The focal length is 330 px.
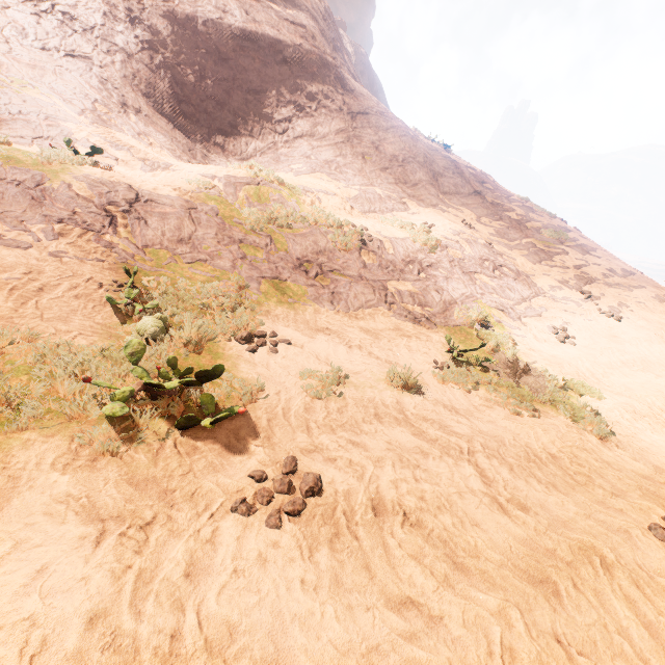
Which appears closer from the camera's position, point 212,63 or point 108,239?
point 108,239

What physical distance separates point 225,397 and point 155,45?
14.3m

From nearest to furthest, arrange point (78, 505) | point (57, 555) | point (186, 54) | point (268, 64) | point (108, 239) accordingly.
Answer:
point (57, 555), point (78, 505), point (108, 239), point (186, 54), point (268, 64)

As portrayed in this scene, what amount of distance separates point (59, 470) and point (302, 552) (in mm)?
1832

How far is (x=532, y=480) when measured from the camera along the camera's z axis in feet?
11.8

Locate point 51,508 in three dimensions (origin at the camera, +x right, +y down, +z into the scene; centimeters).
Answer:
(-179, 112, 212)

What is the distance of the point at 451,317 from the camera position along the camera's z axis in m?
8.08

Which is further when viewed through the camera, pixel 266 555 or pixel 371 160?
pixel 371 160

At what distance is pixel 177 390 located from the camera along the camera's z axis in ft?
11.1

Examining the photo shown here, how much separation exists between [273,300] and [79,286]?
3018 millimetres

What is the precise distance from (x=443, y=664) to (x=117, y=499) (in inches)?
87.8

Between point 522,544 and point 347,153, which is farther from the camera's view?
point 347,153

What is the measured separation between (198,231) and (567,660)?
746 cm

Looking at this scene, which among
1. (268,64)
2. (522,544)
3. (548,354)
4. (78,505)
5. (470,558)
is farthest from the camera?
(268,64)

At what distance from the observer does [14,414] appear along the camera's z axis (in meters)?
2.54

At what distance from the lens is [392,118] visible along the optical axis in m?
15.8

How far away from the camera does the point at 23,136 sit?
24.7 ft

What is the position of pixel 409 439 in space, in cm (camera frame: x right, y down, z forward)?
(88, 121, 379)

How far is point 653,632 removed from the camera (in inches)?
92.2

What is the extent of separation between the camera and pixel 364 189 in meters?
12.2

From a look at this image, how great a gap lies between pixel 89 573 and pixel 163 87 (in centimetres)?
1444

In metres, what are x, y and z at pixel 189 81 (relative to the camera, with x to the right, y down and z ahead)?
(-5.22, -9.17, 12.16)

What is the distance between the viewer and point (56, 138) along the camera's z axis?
25.5ft
